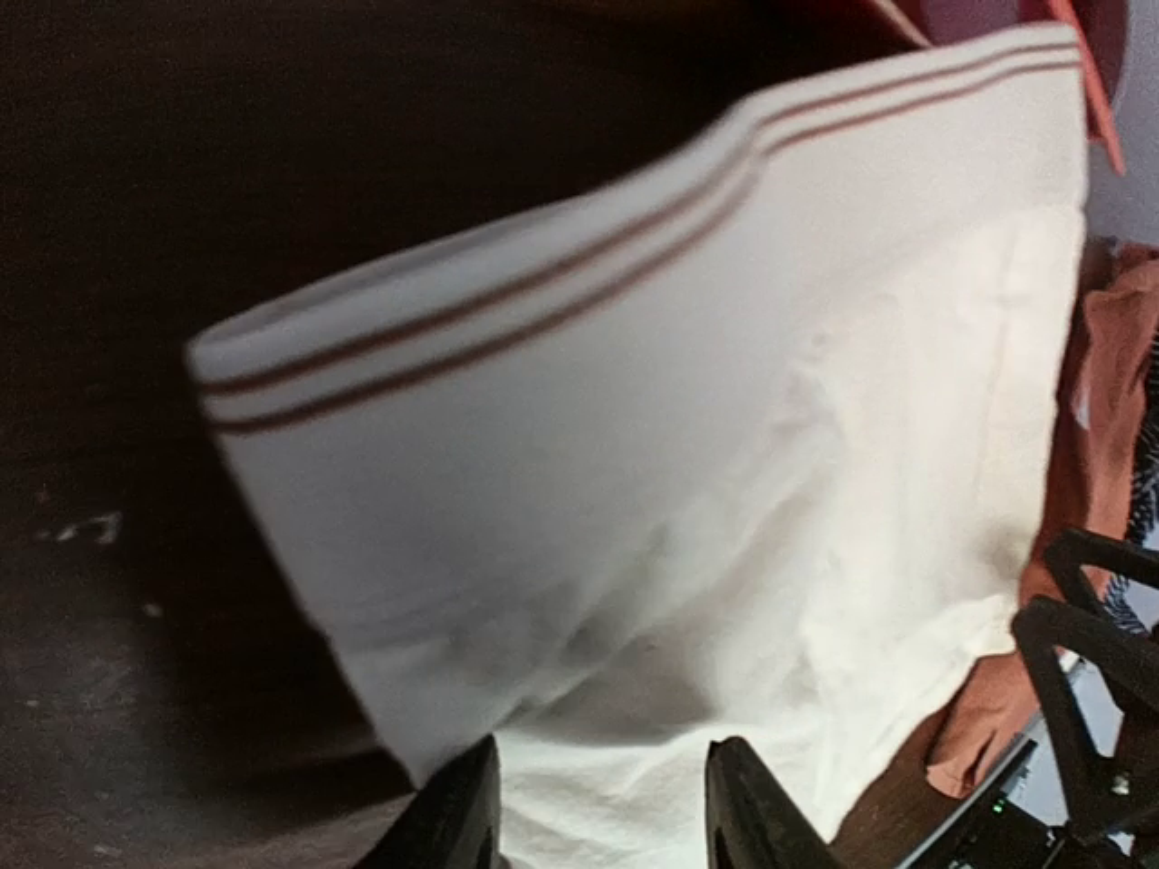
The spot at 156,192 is 0.00 metres above the table.
